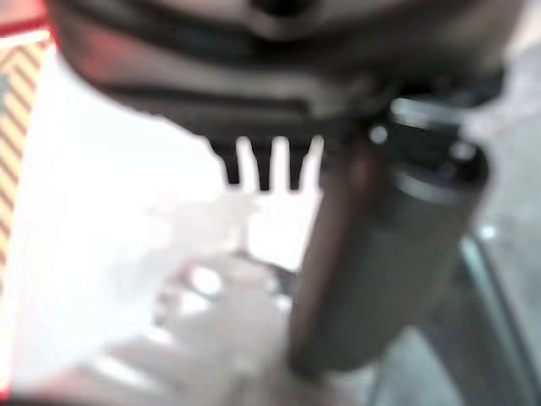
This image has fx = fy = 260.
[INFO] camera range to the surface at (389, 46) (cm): 4.1
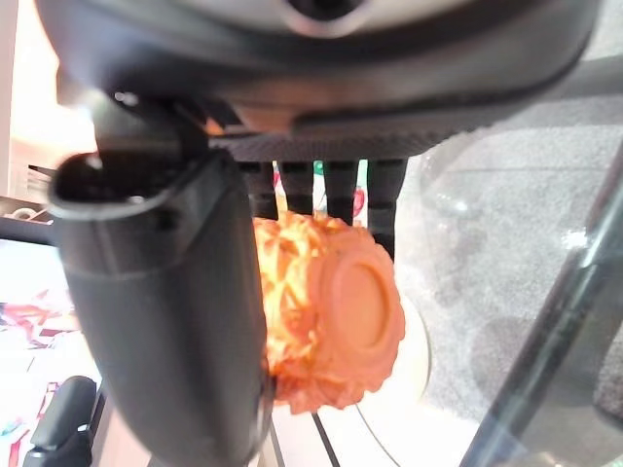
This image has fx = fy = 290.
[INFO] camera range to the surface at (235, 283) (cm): 5.4
